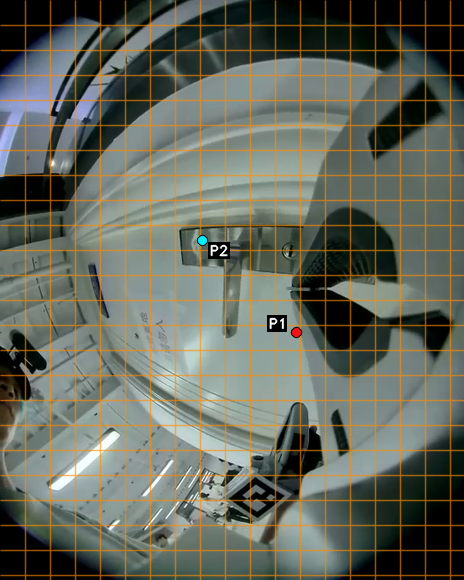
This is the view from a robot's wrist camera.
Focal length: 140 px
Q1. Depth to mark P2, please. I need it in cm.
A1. approximately 24.2cm

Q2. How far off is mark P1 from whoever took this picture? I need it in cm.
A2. approximately 23.0cm

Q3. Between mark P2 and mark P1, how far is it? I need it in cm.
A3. approximately 24.1cm

